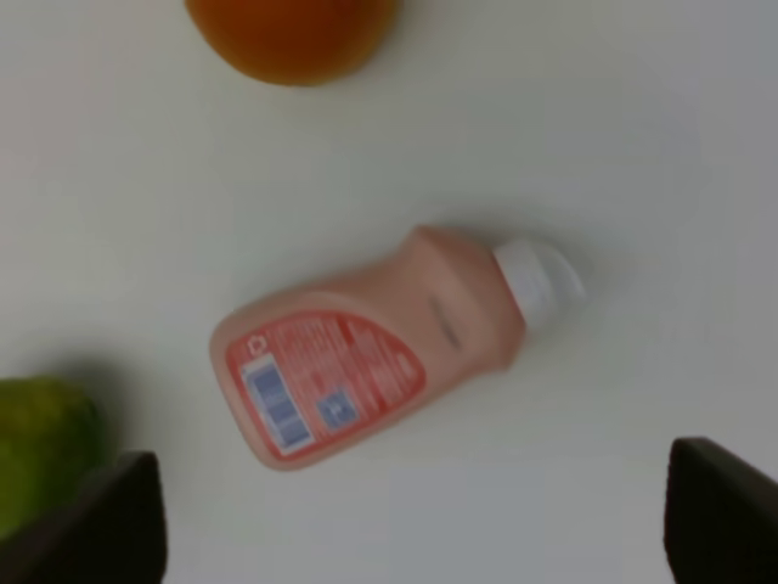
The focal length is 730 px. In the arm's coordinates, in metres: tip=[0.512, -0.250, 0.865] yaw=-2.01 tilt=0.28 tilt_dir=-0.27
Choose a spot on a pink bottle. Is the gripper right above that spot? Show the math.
Pink bottle: pixel (322, 364)
Spot straight below the gripper: (418, 356)
Gap right in the picture ≈ -0.030 m
Gap up in the picture ≈ -0.003 m
Picture right, in the arm's axes = (cos(yaw), sin(yaw)) = (cos(-2.01), sin(-2.01)) = (-0.425, -0.905)
Picture up, in the arm's axes = (-sin(yaw), cos(yaw)) = (0.905, -0.425)
Move = gap right × picture right + gap up × picture up = -0.030 × (-0.425, -0.905) + (-0.003) × (0.905, -0.425) = (0.010, 0.028) m
Target = tip + move = (0.512, -0.250) + (0.010, 0.028) = (0.522, -0.222) m
Distance to move = √(0.010² + 0.028²) = 0.030 m
Lined up (within 0.02 m)? 0.030 ≥ 0.02, so no
